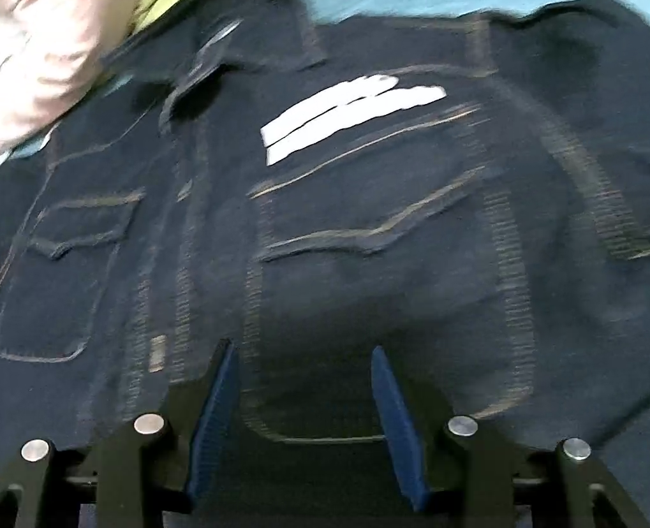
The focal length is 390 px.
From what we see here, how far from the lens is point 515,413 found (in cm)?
11.6

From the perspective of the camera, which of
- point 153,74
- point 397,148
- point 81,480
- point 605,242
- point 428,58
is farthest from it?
point 153,74

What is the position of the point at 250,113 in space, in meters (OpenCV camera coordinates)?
(-0.045, -0.092, 0.225)

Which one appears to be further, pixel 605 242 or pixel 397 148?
pixel 397 148

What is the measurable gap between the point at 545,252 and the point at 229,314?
13.7 cm

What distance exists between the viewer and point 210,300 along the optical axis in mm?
184

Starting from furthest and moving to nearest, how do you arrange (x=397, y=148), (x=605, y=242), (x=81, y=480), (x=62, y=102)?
(x=62, y=102) → (x=397, y=148) → (x=605, y=242) → (x=81, y=480)

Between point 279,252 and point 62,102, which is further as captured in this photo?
point 62,102

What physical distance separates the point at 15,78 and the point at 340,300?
0.457 m

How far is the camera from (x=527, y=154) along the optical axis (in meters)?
0.148

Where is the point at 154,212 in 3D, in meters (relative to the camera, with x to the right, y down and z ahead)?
(-0.107, -0.033, 0.230)

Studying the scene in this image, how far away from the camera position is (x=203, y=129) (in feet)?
0.798

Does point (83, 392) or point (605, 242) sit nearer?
point (605, 242)

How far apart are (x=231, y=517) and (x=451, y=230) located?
0.483ft

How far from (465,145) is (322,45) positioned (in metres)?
0.130

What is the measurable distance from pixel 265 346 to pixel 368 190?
8.1 centimetres

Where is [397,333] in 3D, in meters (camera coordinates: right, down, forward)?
(0.027, 0.026, 0.146)

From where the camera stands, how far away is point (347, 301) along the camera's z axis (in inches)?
6.22

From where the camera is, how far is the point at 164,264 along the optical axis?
205mm

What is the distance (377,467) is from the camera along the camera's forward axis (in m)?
0.128

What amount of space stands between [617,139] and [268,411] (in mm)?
197

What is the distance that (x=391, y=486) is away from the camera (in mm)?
124

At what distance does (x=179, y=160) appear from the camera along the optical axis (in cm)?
24.3
